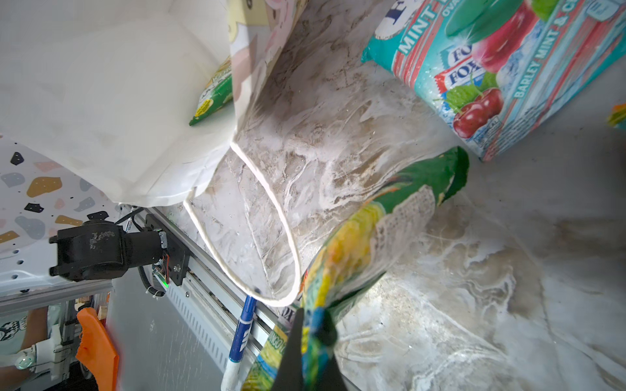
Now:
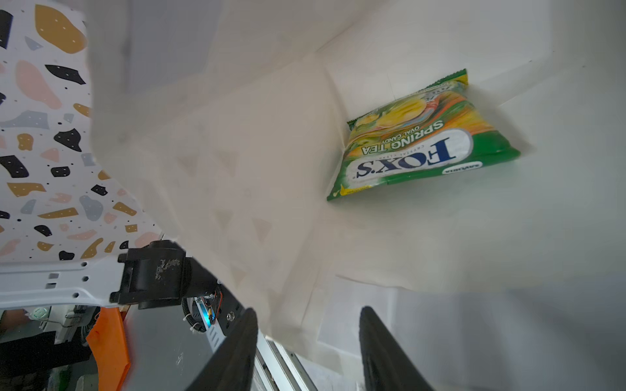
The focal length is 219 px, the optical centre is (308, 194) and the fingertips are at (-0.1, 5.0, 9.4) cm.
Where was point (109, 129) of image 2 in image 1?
out of view
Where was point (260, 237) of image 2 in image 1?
[106, 141]
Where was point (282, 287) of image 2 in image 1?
[137, 178]
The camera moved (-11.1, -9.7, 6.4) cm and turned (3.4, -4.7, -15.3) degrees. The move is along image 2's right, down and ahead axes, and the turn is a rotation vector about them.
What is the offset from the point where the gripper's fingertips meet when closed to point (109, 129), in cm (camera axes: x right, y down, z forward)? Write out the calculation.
Match in image 1: out of view, so can't triangulate
Depth ≈ 7.8 cm
Right of the camera = (x − centre x) × depth / focal length = (109 − 308) × 7.8 / 219 = -7.1 cm
Down from the camera = (y − centre y) × depth / focal length = (129 − 194) × 7.8 / 219 = -2.3 cm
Offset = (right, down, depth) − fingertips = (-7.1, -2.3, 7.8) − (-0.1, 5.0, 9.4) = (-7.0, -7.3, -1.6) cm
If I closed now, would that point be between the fingertips? no
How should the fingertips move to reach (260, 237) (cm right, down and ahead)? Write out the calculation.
Match in image 1: (106, 141)
Lens distortion: small
With the camera's turn undone = (106, 141) rotated by (-3.4, 4.7, 15.3) degrees = (157, 113)
Shift in y = 113 − 237 = -124 px
Pixels from centre = 113 − 194 = -81 px
Depth = (focal length × move down − pixels from centre × move ahead) / shift = (219 × (-9.7) − (-81) × 6.4) / (-124) = (-2124.3 − (-518.4)) / (-124) = -1605.9 / (-124) = 13.0 cm
Right of the camera = (x − centre x) × depth / focal length = (260 − 308) × 13.0 / 219 = -2.8 cm
Down from the camera = (y − centre y) × depth / focal length = (237 − 194) × 13.0 / 219 = 2.6 cm
Offset = (right, down, depth) − fingertips = (-2.8, 2.6, 13.0) − (-0.1, 5.0, 9.4) = (-2.7, -2.4, 3.6) cm
If I closed now, would that point be between the fingertips? no
